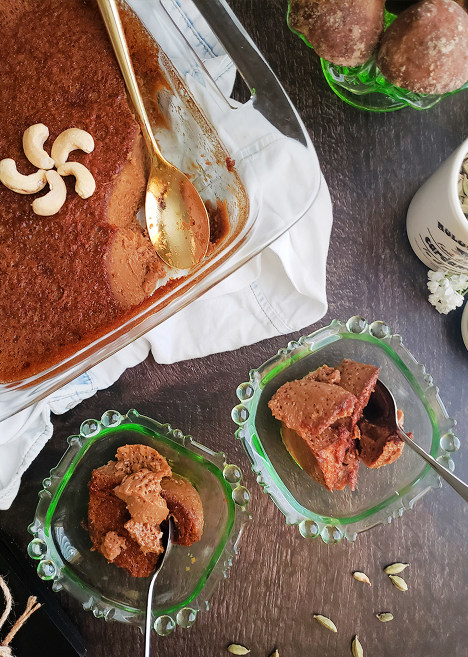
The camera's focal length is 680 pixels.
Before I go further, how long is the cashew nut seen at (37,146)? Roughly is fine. 2 cm end to end.
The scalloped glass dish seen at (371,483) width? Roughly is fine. I'd say 14 cm.
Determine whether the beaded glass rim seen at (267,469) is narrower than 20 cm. Yes
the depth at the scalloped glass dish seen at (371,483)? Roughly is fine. 42 cm from the camera.
